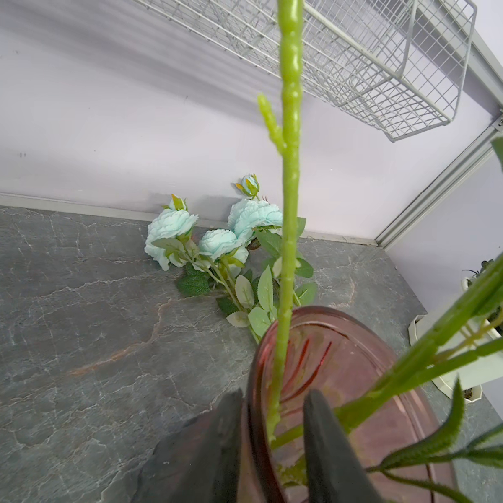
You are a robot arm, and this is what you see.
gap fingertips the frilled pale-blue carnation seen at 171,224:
28 centimeters
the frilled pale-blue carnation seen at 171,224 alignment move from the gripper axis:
left 11 centimeters; down 4 centimeters
